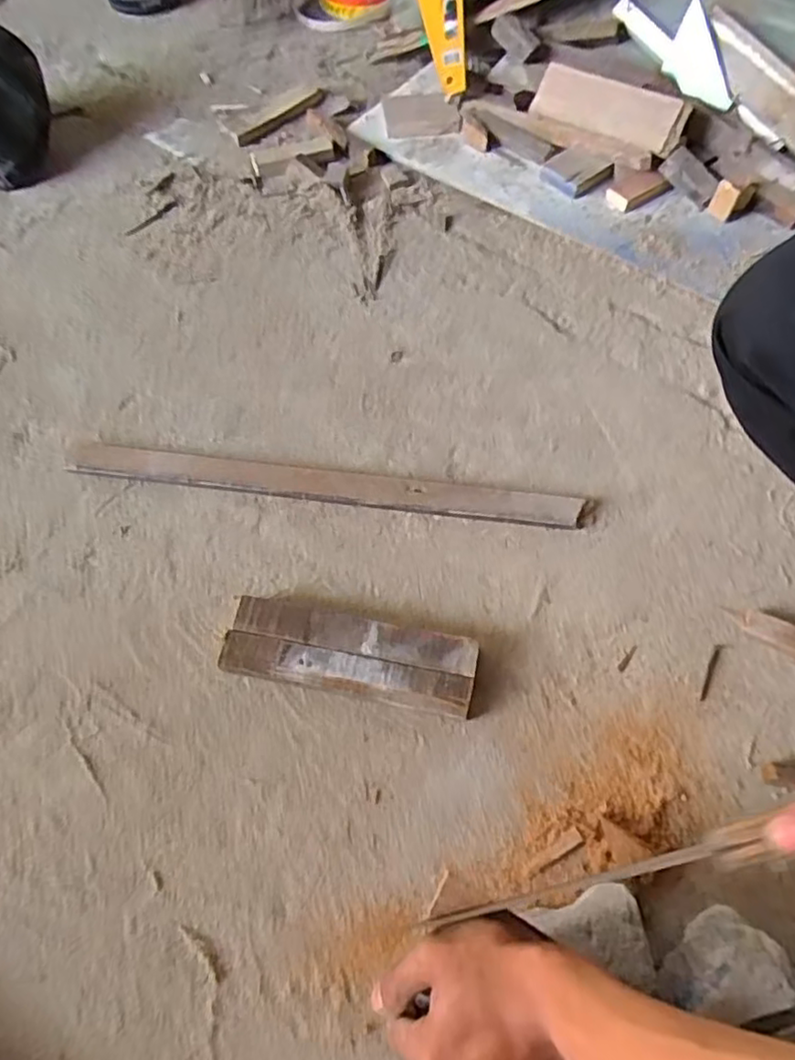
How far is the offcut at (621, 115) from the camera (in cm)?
75.6
